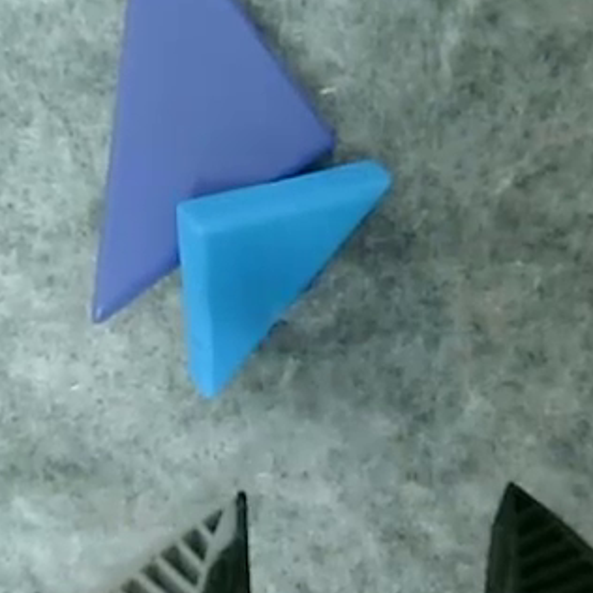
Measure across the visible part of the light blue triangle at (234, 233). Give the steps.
Real span ~ 2.3 cm
Endpoints: (193, 199), (303, 290)
Span in the image = sqrt((303 - 193)**2 + (290 - 199)**2) = 143 px
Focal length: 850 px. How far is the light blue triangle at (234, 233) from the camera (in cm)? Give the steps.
Distance = focal length * real span / span in the image = 850 * 2.3 / 143 = 13.7 cm
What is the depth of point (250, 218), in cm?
12.8
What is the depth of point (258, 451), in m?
0.153
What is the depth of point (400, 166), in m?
0.145
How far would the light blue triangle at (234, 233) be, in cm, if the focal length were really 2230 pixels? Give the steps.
Distance = focal length * real span / span in the image = 2230 * 2.3 / 143 = 35.9 cm
